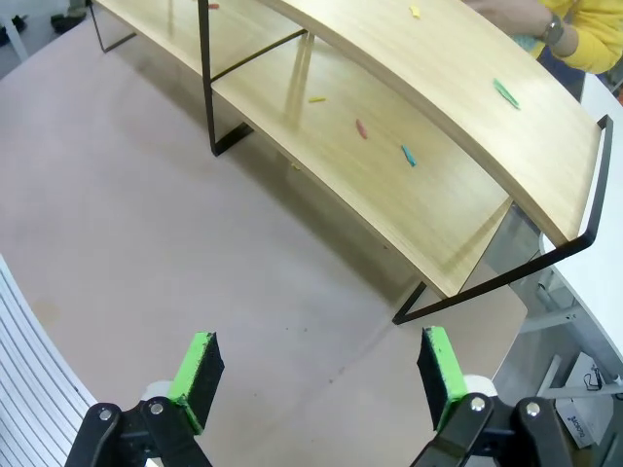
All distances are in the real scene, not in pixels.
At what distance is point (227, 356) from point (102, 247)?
25.3 centimetres

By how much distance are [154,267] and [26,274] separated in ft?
0.76

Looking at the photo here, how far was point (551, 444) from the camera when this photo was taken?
0.203 ft

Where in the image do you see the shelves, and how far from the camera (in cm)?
(438, 89), 22.7 cm

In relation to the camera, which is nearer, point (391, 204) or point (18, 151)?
point (391, 204)

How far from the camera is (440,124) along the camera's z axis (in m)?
0.23

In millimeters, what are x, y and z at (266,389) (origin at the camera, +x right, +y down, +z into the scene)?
(-62, 204, 451)

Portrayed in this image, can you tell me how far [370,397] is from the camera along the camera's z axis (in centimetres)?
47.0

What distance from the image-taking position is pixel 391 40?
0.782 ft

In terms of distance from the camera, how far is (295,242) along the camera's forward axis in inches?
20.95

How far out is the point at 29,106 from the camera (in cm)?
53.2

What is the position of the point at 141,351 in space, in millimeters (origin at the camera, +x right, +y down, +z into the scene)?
(-237, 156, 437)

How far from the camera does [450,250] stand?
38.6 cm

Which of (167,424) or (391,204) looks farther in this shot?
(391,204)

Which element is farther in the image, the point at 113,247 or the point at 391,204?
the point at 113,247

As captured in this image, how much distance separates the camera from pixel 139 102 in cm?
57.4

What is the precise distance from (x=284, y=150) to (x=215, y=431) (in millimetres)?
378

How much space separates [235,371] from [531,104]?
1.528ft
